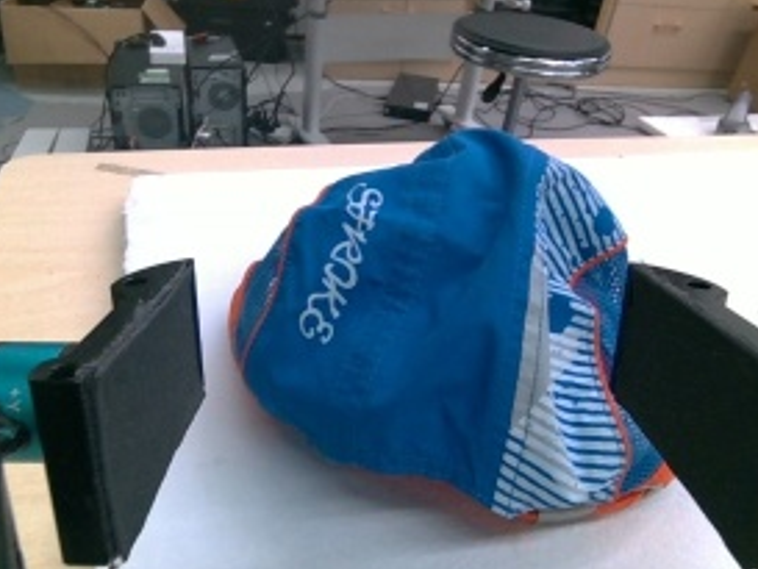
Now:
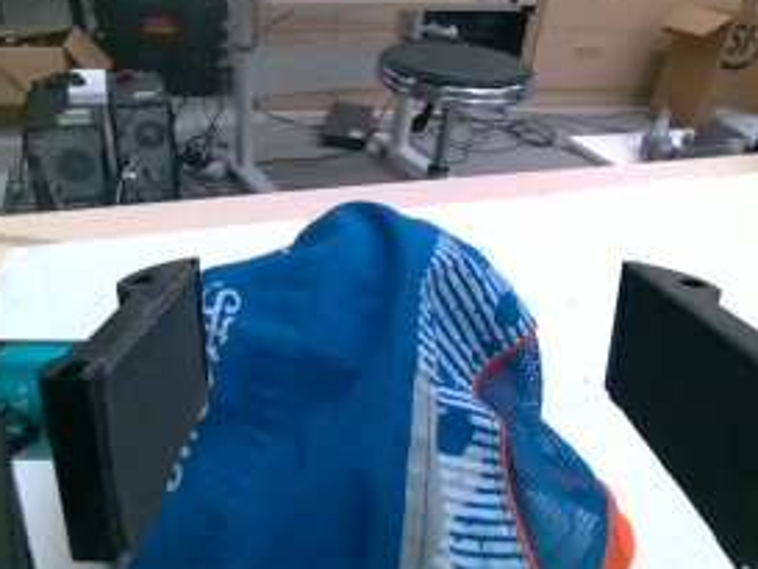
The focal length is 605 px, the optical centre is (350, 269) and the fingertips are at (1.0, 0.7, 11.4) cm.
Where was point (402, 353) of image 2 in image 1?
[522, 238]
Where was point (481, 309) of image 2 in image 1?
[583, 218]
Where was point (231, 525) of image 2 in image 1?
[377, 367]
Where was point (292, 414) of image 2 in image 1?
[426, 288]
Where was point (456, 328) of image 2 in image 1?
[559, 234]
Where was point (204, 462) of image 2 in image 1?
[352, 321]
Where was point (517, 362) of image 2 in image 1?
[609, 268]
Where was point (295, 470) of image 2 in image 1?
[429, 328]
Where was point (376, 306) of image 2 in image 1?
[496, 207]
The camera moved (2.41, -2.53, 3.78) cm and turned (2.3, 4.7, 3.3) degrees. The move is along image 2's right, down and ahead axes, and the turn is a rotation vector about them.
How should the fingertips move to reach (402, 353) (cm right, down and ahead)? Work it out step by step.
Same point in image 1: (522, 238)
Lens distortion: small
With the camera's turn undone = (522, 238) rotated by (-2.3, -4.7, -3.3) degrees = (468, 254)
Shift in y = 254 - 353 = -99 px
Pixels from centre = 254 - 269 = -15 px
Depth = (focal length * move down - pixels from centre * move ahead) / shift = (605 * (-2.53) - (-15) * 3.78) / (-99) = (-1530.65 - (-56.7)) / (-99) = -1473.95 / (-99) = 14.9 cm
Right of the camera = (x - centre x) * depth / focal length = (402 - 350) * 14.9 / 605 = 1.3 cm
Down from the camera = (y - centre y) * depth / focal length = (353 - 269) * 14.9 / 605 = 2.1 cm
Offset = (right, down, depth) - fingertips = (1.3, 2.1, 14.9) - (1.0, 0.7, 11.4) = (0.3, 1.4, 3.5) cm
Between the fingers? no
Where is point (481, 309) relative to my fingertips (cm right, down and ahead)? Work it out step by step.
Same point in image 1: (583, 218)
Lens distortion: small
With the camera's turn undone = (583, 218) rotated by (-2.3, -4.7, -3.3) degrees = (525, 232)
Shift in y = 232 - 309 = -77 px
Pixels from centre = 232 - 269 = -37 px
Depth = (focal length * move down - pixels from centre * move ahead) / shift = (605 * (-2.53) - (-37) * 3.78) / (-77) = (-1530.65 - (-139.86)) / (-77) = -1390.79 / (-77) = 18.1 cm
Right of the camera = (x - centre x) * depth / focal length = (481 - 350) * 18.1 / 605 = 3.9 cm
Down from the camera = (y - centre y) * depth / focal length = (309 - 269) * 18.1 / 605 = 1.2 cm
Offset = (right, down, depth) - fingertips = (3.9, 1.2, 18.1) - (1.0, 0.7, 11.4) = (2.9, 0.5, 6.7) cm
Between the fingers? no
